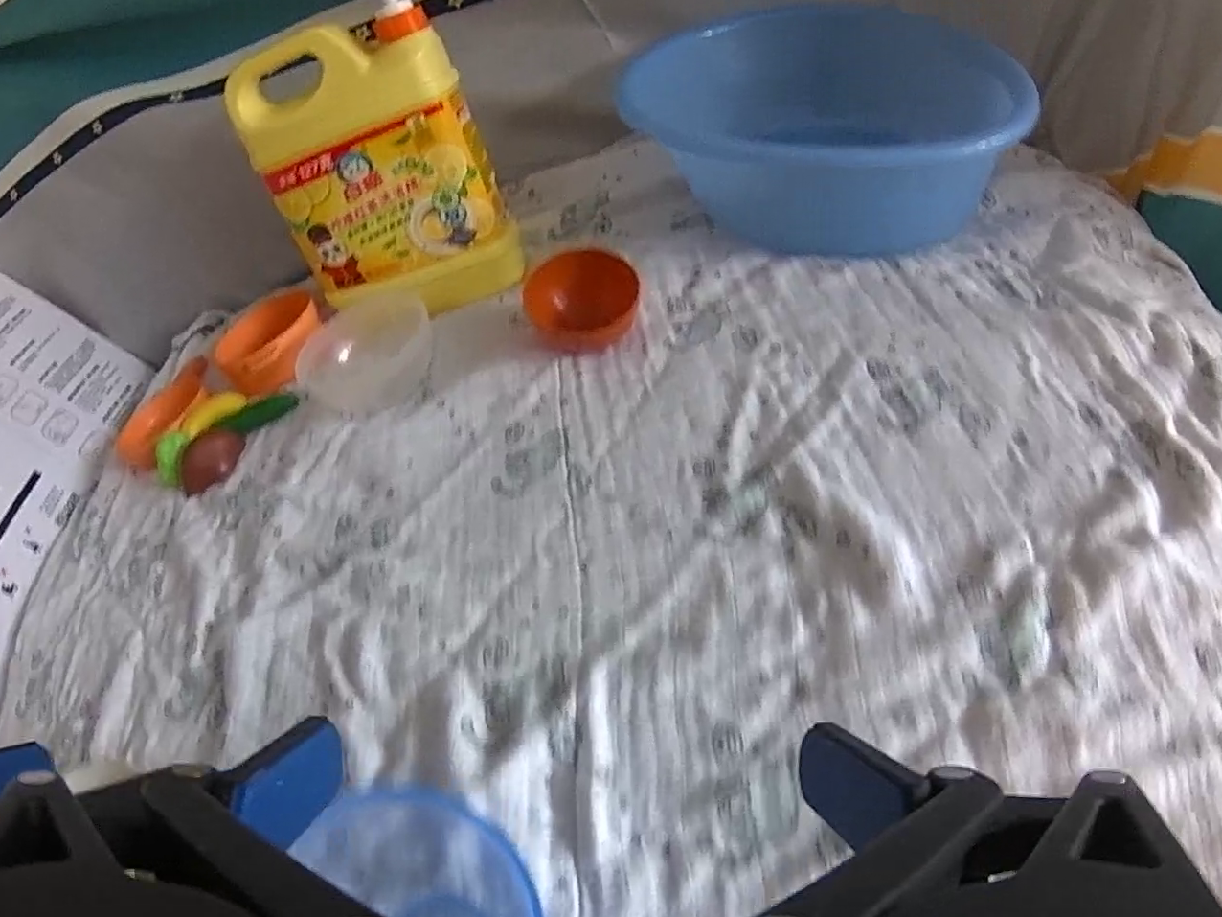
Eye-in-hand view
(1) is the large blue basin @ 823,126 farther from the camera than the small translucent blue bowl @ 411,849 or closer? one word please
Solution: farther
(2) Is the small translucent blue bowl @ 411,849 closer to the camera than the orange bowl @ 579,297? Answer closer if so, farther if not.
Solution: closer
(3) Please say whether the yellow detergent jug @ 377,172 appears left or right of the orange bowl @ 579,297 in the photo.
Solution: left
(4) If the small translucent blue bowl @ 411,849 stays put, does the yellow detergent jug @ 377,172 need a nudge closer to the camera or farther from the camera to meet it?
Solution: closer
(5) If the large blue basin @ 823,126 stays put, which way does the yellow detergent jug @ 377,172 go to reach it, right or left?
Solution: right
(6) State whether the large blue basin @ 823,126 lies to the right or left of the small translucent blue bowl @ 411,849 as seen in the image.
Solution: right
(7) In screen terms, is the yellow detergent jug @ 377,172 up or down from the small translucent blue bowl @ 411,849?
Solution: up
